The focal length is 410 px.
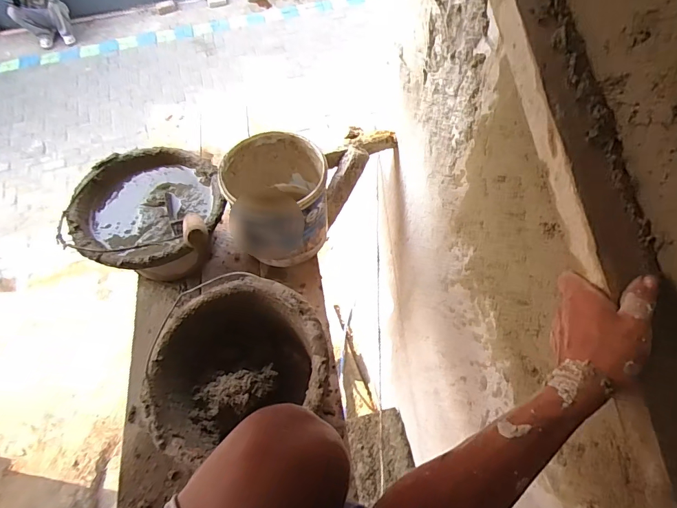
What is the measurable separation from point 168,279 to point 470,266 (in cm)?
58.1

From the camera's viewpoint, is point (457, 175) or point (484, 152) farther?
point (457, 175)

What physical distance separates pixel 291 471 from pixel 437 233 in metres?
0.696

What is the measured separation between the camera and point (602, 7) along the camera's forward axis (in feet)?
1.256

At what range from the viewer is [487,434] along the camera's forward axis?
36.1 cm

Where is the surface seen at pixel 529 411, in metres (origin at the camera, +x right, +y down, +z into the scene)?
(0.163, 0.135, 0.347)

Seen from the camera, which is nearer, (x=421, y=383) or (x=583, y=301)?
(x=583, y=301)

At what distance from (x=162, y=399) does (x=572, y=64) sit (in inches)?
24.67

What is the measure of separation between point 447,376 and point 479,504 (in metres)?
0.743

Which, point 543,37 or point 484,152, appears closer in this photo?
point 543,37

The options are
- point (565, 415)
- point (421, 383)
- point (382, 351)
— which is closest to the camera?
point (565, 415)

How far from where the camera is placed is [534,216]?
555 mm

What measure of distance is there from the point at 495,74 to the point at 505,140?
96 mm

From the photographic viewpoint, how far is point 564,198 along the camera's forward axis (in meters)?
0.400

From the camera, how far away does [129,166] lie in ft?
2.445

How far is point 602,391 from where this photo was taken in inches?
13.02

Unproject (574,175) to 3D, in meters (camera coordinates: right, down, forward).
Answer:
(0.226, -0.075, 0.387)

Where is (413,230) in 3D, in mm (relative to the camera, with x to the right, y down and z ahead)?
(201, -64, 1092)

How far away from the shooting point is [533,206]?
550 mm

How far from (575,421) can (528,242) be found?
29.4cm

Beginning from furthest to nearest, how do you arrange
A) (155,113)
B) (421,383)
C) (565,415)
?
(421,383) > (155,113) > (565,415)

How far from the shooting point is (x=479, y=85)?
2.112ft

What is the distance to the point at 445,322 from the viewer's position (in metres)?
0.993
